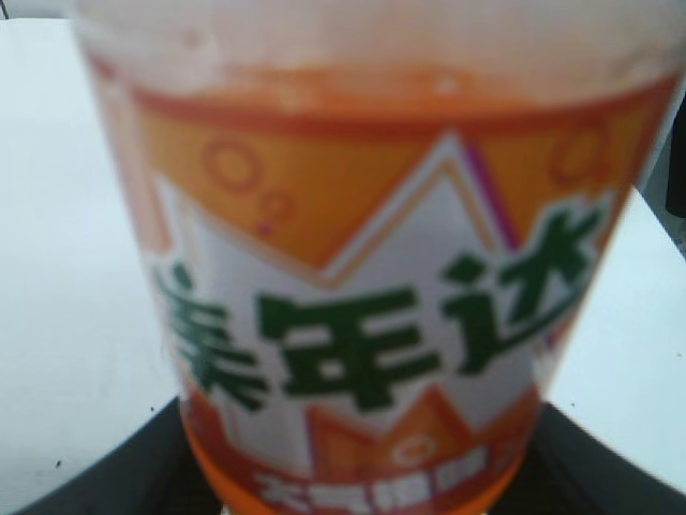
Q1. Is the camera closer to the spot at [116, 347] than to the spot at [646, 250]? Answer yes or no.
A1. Yes

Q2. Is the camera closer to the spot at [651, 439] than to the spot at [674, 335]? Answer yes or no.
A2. Yes

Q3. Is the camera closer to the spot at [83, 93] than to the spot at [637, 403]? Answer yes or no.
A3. No

